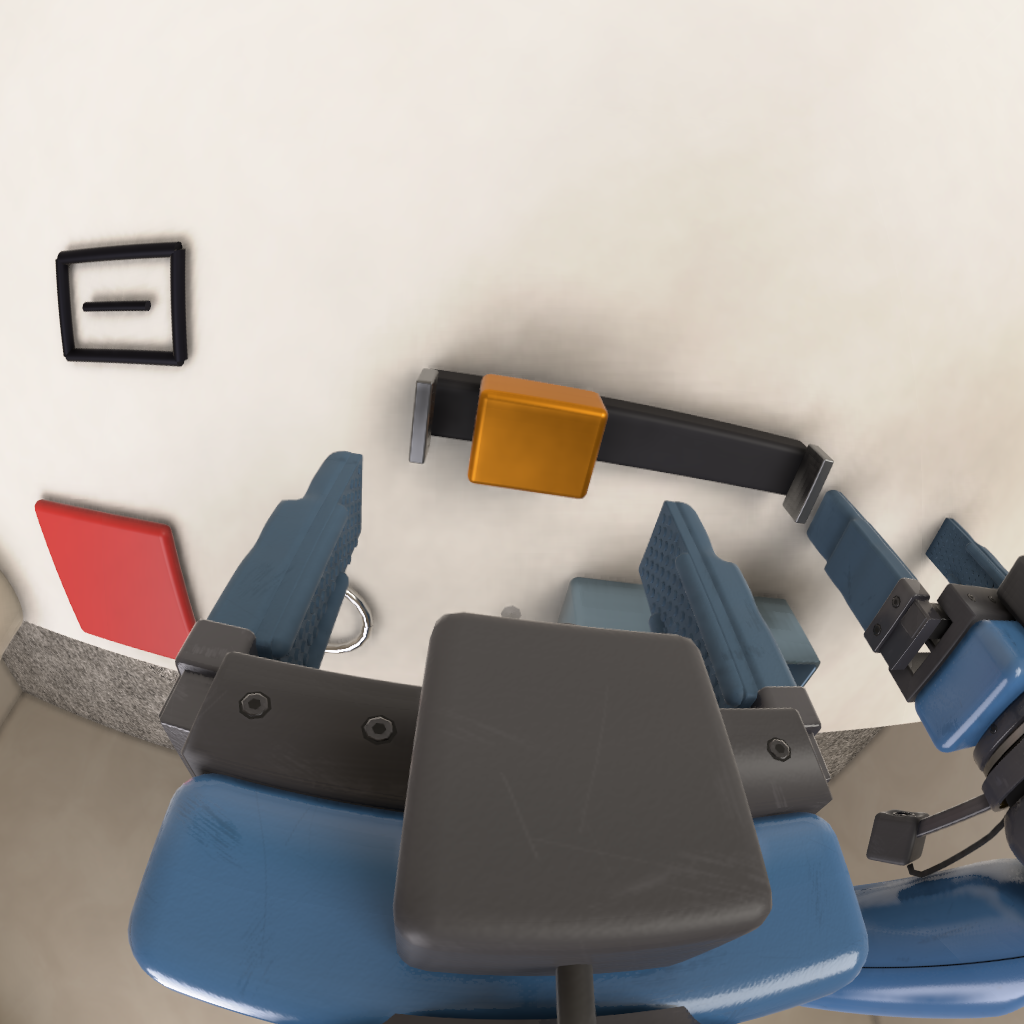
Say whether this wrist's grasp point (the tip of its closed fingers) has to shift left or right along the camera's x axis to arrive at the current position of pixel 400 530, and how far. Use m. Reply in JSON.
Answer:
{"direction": "left", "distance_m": 0.051}

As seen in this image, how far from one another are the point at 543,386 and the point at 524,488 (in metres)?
0.04

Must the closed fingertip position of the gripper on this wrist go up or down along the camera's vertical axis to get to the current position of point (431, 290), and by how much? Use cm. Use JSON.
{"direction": "up", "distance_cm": 8.4}

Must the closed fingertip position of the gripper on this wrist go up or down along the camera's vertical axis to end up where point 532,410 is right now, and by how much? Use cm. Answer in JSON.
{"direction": "up", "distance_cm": 3.4}

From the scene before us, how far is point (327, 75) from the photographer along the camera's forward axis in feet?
0.44

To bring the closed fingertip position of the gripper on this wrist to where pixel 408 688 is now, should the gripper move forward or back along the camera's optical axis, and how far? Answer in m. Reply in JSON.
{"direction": "back", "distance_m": 0.087}

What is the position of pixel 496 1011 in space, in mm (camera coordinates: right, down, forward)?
(-2, 50, 35)

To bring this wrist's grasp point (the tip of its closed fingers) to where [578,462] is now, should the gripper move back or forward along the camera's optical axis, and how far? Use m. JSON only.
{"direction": "forward", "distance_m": 0.021}

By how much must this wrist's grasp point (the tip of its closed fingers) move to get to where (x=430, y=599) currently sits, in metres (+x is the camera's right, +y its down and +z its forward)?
(-0.041, 0.044, 0.104)

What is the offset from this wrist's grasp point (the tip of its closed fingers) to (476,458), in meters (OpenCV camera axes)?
(-0.012, -0.019, 0.020)

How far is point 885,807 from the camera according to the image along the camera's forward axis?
5.120 feet

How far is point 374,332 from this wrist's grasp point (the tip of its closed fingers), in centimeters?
9.3

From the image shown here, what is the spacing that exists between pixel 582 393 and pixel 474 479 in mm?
49

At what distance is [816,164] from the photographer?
14.8 cm

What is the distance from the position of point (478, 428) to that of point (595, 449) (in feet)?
0.13

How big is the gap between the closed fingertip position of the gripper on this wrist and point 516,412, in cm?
3.6

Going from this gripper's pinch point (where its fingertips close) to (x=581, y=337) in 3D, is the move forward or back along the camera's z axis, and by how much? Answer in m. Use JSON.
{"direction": "forward", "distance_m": 0.033}

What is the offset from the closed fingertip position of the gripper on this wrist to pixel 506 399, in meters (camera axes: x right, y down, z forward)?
(-0.001, -0.038, 0.009)

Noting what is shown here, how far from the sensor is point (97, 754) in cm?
160.8

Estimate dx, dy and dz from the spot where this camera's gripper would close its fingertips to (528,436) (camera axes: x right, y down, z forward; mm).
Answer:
(6, -26, 16)
